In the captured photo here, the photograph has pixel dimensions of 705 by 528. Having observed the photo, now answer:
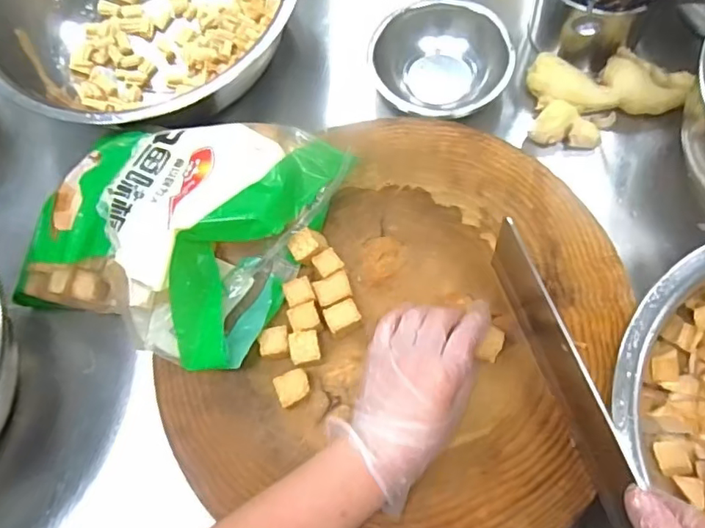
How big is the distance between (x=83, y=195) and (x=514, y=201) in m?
0.403

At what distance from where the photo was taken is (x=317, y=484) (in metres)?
0.362

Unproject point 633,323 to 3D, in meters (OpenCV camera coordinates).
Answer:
(0.229, 0.049, 0.436)

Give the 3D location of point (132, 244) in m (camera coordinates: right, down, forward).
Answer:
(-0.182, -0.016, 0.473)

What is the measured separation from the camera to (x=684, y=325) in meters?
0.507

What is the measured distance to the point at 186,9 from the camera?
0.726 meters

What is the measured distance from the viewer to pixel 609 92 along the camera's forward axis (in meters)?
0.598

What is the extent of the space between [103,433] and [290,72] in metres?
0.526

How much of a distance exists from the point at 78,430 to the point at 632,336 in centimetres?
52.7

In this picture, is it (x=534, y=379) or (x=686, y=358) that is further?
(x=686, y=358)

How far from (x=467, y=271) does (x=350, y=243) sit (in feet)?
0.360

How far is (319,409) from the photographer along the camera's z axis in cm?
46.2

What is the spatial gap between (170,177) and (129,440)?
0.358m

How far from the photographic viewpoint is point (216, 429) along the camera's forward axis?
466 mm

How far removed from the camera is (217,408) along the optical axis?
0.474 m

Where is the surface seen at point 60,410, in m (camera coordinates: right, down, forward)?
(-0.308, 0.155, 0.608)

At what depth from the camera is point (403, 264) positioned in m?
0.502

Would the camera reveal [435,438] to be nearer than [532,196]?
Yes

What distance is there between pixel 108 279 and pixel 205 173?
151 mm

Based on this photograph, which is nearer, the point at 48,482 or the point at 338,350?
the point at 338,350

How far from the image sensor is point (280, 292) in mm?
486

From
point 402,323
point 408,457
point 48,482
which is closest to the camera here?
point 408,457

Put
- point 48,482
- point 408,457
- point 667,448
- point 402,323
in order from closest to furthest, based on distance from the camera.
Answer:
point 408,457 < point 402,323 < point 667,448 < point 48,482
